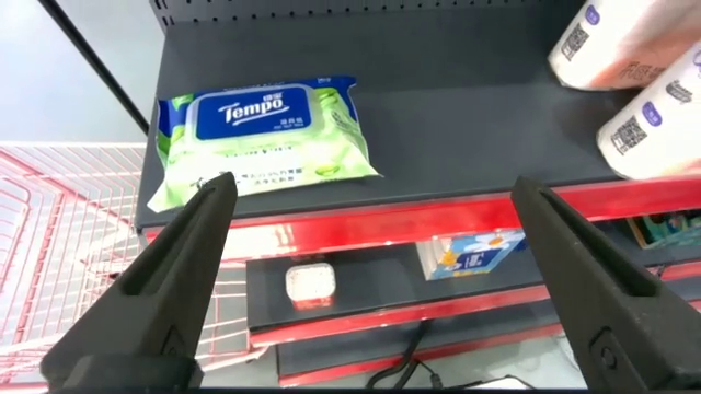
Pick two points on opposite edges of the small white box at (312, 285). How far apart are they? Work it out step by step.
Actual size ≈ 9.0 cm
Endpoints: (285, 289), (335, 282)
Size in pixels = √((335 - 285)² + (289 - 282)²) = 50 px
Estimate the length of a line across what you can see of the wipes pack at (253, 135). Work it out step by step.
Actual size ≈ 9.9 cm
Endpoints: (246, 88), (263, 191)
Size in pixels = √((263 - 246)² + (191 - 88)²) = 104 px
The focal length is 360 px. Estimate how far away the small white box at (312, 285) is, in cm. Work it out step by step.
Distance from the camera = focal length · actual size / size in pixels = 360 · 9.0 / 50 = 64.8 cm
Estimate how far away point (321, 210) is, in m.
0.335
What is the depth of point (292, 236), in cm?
33.4
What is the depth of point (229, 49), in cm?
45.0
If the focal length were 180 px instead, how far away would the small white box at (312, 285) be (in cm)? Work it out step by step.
Distance from the camera = focal length · actual size / size in pixels = 180 · 9.0 / 50 = 32.4 cm
